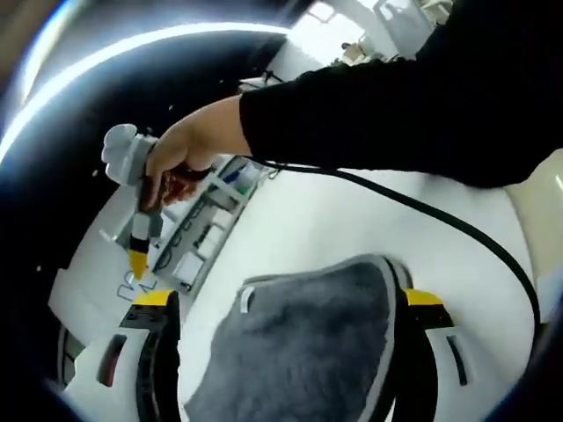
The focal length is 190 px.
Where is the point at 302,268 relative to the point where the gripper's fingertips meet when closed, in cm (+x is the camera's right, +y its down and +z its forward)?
(2.7, 3.2, 13.2)

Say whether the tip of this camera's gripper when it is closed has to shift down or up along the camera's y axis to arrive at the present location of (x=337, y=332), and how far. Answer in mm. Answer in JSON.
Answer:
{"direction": "down", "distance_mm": 52}

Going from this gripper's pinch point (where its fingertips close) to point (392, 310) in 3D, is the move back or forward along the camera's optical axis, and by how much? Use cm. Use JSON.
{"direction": "back", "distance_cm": 2.4}

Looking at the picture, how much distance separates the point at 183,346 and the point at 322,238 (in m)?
0.755

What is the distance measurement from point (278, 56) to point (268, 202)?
558.5cm

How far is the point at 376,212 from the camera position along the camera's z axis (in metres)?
0.194

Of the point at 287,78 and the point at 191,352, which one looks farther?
the point at 287,78

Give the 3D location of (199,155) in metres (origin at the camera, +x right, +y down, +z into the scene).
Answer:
(-0.098, -0.063, 0.193)

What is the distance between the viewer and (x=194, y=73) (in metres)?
2.367

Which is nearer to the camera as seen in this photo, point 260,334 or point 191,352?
point 260,334

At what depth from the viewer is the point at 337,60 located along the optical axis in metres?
2.891

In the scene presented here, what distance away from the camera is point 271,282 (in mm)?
283

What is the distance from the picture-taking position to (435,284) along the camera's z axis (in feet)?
0.299

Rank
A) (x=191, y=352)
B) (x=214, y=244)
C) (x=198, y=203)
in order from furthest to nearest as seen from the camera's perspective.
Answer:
(x=198, y=203)
(x=214, y=244)
(x=191, y=352)

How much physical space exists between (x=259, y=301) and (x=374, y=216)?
0.691 feet

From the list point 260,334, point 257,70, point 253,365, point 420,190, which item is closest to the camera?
point 420,190

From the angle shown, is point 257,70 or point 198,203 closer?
point 198,203

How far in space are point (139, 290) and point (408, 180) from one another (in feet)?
9.613

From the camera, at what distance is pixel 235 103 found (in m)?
0.154

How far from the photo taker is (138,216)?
16.7cm

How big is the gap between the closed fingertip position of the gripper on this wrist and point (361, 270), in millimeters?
73

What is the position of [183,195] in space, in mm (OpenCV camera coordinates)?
(-147, -21, 243)

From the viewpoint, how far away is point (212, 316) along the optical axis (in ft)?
1.521

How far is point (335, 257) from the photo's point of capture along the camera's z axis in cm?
21.1

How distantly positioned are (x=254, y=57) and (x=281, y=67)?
3.539 ft

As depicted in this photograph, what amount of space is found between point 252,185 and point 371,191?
2.803 metres

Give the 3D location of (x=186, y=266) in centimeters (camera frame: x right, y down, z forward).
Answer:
(-123.4, 71.4, 205.6)
